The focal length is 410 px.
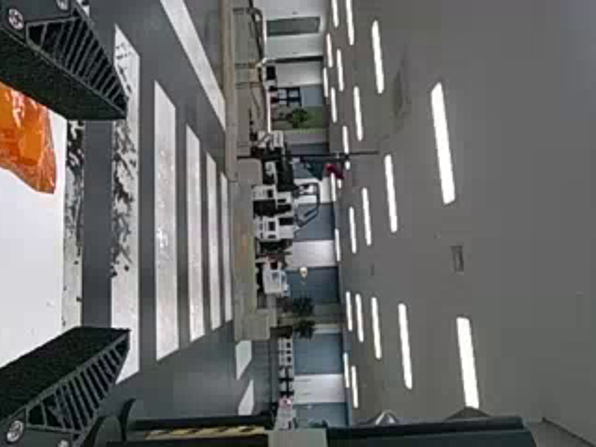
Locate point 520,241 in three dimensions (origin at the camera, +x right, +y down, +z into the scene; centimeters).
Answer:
(159.3, 12.7, 298.1)

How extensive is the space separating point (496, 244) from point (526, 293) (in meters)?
0.508

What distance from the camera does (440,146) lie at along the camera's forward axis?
433.3 centimetres

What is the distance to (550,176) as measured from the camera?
2.608 m

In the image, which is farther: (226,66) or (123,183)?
(226,66)

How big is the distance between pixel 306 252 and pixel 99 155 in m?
12.153

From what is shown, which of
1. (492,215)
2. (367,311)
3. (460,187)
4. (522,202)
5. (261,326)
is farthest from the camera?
(367,311)

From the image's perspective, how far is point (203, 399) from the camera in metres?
4.239

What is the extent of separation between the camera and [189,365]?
12.442 ft

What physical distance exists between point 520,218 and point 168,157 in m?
2.855

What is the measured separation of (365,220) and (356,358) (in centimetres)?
468.3

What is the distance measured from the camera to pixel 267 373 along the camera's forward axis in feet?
36.426

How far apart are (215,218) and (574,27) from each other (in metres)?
4.205

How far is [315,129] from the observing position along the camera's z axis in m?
13.858

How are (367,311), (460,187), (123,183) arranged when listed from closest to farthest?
1. (123,183)
2. (460,187)
3. (367,311)

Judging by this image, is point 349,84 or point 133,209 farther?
point 349,84

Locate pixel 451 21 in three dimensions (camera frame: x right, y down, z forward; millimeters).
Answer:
(1493, -1975, 3998)

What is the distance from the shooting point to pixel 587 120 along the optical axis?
7.420ft

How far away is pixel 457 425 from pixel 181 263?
2.840m

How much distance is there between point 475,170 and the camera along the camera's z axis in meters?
3.619

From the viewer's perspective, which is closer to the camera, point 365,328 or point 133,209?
point 133,209

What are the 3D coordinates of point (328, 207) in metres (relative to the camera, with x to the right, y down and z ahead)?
(1.046, -0.553, 14.213)

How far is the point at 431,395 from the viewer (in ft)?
16.875
